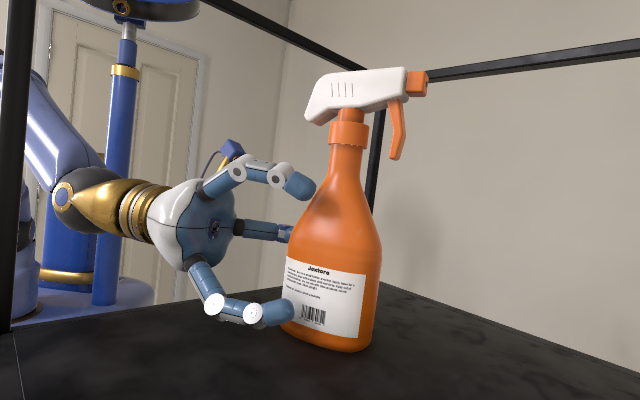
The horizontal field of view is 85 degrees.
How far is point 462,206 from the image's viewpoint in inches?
68.67

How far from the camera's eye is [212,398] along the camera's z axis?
20.1 centimetres

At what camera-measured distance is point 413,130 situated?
1.964 metres

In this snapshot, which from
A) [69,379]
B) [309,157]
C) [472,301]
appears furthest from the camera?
[309,157]

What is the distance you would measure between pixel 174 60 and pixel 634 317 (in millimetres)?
2666

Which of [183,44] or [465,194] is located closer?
[465,194]

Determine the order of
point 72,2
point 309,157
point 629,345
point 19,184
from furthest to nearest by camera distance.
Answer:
point 309,157, point 72,2, point 629,345, point 19,184

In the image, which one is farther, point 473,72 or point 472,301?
point 472,301

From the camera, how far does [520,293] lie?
1.541 metres

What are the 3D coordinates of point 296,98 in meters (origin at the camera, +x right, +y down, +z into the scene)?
(-0.182, -0.786, 2.713)

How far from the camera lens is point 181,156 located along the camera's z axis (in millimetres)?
2374

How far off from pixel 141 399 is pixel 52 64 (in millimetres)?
2265

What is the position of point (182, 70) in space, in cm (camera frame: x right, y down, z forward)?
(-90.7, -85.4, 230.9)

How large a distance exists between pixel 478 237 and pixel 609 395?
152.3cm

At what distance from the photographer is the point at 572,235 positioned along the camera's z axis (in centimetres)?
141.8

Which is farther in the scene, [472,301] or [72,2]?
[72,2]

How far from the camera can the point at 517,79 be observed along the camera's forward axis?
1.595 m

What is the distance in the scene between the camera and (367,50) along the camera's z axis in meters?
2.232

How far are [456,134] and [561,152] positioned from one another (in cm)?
47.0

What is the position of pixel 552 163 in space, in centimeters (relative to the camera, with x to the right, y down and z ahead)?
(98.3, -15.4, 148.0)

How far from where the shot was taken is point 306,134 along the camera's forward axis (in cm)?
260.8

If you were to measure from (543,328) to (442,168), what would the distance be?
2.773 feet

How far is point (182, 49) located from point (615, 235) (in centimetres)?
248.8
